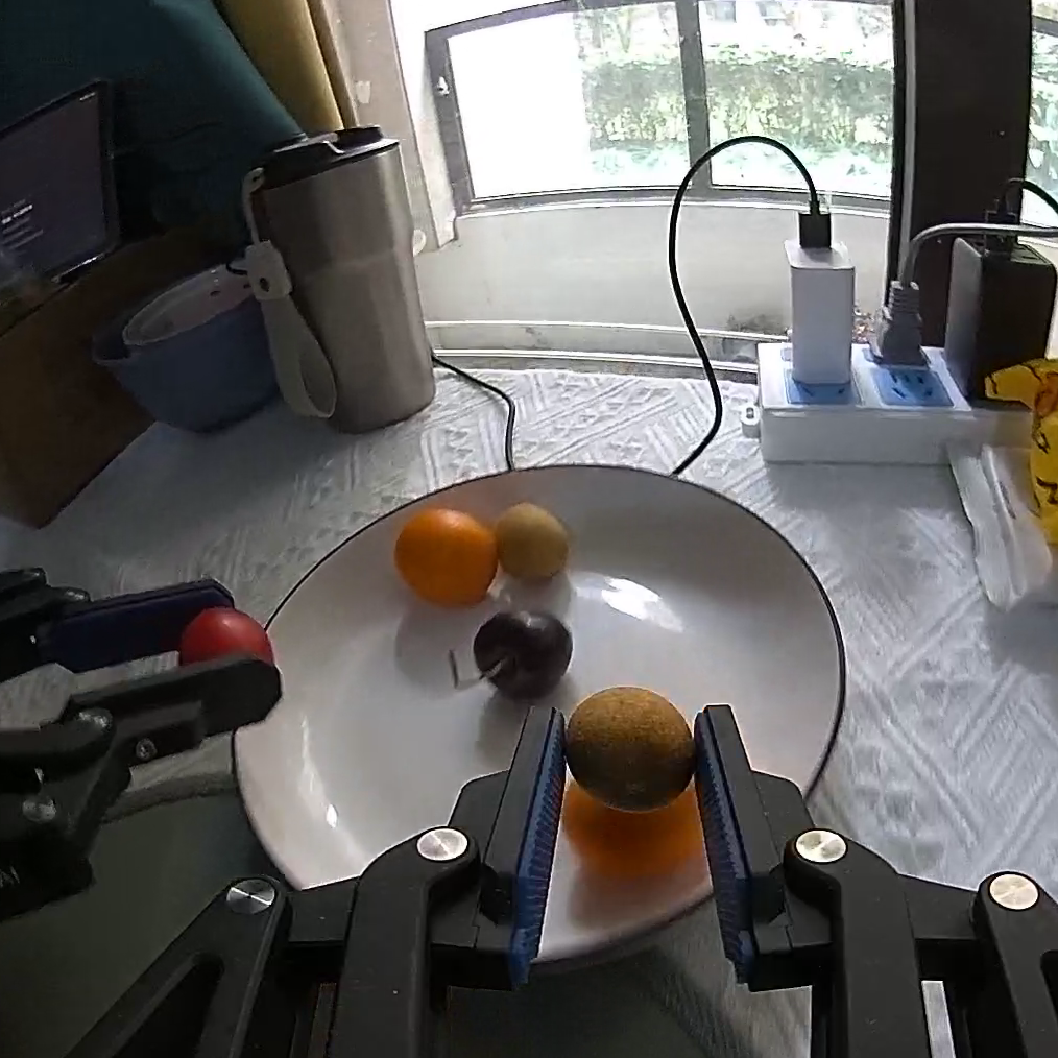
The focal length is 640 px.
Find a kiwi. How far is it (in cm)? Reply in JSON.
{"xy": [626, 737], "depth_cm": 11.2}
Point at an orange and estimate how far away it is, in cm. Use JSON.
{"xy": [440, 553], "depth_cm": 20.7}
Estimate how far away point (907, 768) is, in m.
0.16
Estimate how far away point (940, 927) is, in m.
0.06
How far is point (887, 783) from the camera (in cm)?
16.1
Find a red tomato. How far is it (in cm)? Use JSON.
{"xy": [220, 632], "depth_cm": 13.6}
